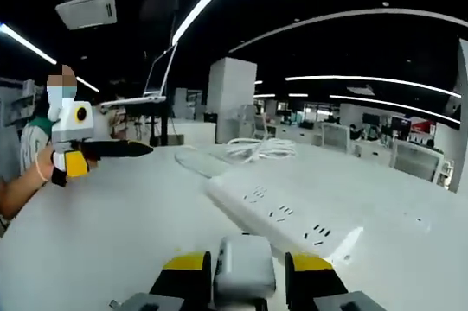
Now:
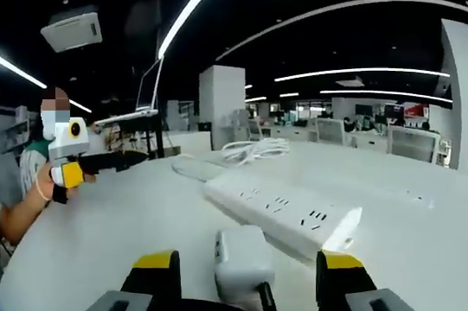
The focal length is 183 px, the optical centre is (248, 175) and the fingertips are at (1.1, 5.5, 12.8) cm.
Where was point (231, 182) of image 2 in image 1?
[235, 181]
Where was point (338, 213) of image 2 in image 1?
[342, 231]
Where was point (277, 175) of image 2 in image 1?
[280, 179]
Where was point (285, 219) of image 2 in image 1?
[289, 231]
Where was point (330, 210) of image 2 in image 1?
[334, 226]
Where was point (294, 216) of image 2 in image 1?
[298, 228]
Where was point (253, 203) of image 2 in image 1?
[256, 208]
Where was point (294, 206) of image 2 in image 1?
[298, 217]
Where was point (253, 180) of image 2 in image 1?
[256, 181]
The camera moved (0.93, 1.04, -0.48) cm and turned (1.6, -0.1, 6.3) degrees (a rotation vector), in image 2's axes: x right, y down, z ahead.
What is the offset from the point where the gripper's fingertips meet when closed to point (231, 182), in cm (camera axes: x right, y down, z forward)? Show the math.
Same point in image 1: (235, 181)
Lens distortion: small
Without the rotation = (235, 181) rotated by (-1.6, 0.1, -6.3) degrees = (236, 187)
Parallax in x = 236 - 231 = 5 px, too small to triangulate
Depth ≈ 27.2 cm
Right of the camera = (x - centre x) · depth / focal length = (231 - 248) · 27.2 / 183 = -2.5 cm
Down from the camera = (y - centre y) · depth / focal length = (182 - 175) · 27.2 / 183 = 1.0 cm
Offset = (right, down, depth) - fingertips = (-2.5, 1.0, 27.2) - (1.1, 5.5, 12.8) = (-3.6, -4.5, 14.4) cm
If I closed now, would that point be between the fingertips? no
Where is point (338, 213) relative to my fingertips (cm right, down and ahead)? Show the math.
Same point in image 1: (342, 231)
Lens distortion: too large to triangulate
Depth ≈ 15.1 cm
Right of the camera ≈ 8.2 cm
Down from the camera ≈ 3.6 cm
Offset = (right, down, depth) - fingertips = (8.2, 3.6, 15.1) - (1.1, 5.5, 12.8) = (7.1, -1.9, 2.3) cm
If I closed now, would that point be between the fingertips? no
